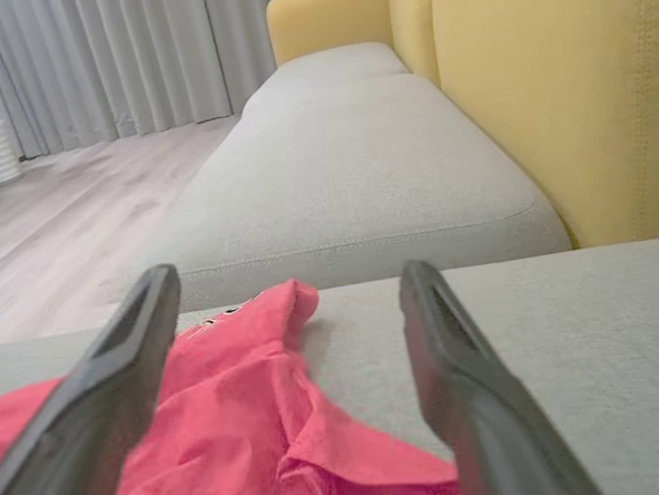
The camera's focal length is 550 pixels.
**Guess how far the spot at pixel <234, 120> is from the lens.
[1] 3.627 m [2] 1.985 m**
[1] 3.627 m

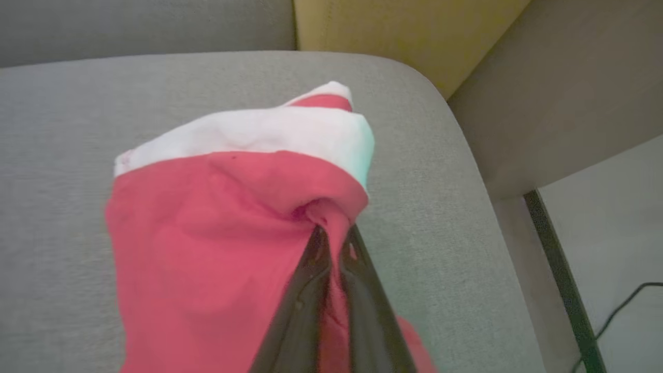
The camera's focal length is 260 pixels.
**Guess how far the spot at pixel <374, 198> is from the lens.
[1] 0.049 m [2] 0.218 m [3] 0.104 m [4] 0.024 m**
[2] 0.218 m

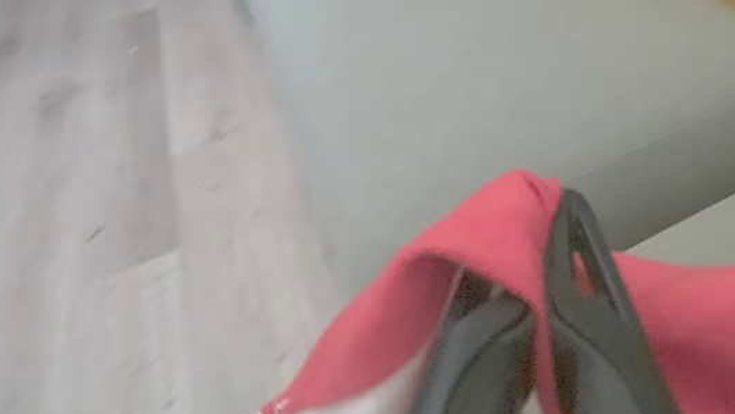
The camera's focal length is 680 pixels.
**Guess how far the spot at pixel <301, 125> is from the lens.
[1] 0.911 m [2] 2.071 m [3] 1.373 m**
[1] 0.911 m

